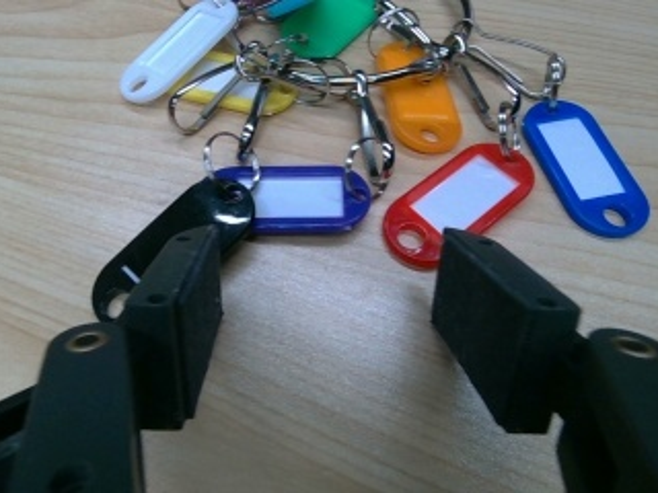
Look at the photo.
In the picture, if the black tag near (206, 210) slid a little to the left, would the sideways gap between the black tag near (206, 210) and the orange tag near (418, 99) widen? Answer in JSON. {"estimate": "yes"}
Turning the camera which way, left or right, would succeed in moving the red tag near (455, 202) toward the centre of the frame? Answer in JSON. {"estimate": "right"}
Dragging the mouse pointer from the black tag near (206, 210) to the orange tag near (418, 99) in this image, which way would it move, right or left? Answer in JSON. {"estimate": "right"}
